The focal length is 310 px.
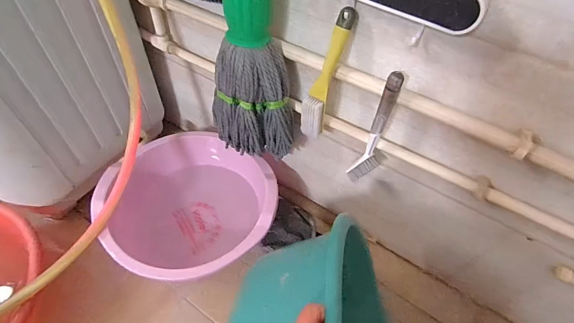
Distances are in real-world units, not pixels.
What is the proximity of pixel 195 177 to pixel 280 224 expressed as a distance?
0.27 meters

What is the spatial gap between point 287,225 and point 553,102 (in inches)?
24.85

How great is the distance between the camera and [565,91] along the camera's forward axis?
0.40 m

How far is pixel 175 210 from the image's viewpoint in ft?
2.72

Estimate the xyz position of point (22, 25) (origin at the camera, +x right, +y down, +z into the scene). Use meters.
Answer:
(-0.443, -0.229, 0.526)

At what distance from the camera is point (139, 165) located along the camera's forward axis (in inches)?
30.90

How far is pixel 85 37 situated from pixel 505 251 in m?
0.95

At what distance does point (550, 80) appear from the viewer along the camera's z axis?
40.4cm

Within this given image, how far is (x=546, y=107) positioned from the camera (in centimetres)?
42.5

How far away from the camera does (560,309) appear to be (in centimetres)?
67.2

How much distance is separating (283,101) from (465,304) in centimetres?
64.9

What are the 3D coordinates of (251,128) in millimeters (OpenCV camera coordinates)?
(-69, -64, 615)

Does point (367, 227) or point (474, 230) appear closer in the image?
point (474, 230)

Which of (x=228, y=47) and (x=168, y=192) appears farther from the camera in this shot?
(x=168, y=192)

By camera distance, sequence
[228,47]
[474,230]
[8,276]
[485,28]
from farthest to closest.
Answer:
1. [8,276]
2. [474,230]
3. [228,47]
4. [485,28]

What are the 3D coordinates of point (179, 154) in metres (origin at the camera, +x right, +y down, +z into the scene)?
(-0.286, -0.019, 0.839)

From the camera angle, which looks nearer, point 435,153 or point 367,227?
point 435,153

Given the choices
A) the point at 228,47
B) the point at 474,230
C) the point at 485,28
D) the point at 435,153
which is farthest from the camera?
the point at 474,230

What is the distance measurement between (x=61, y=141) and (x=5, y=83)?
0.518 ft

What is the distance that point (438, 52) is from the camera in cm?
45.0

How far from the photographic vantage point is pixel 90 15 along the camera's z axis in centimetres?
61.7

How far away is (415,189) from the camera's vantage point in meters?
0.66

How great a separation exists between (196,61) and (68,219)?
0.57m
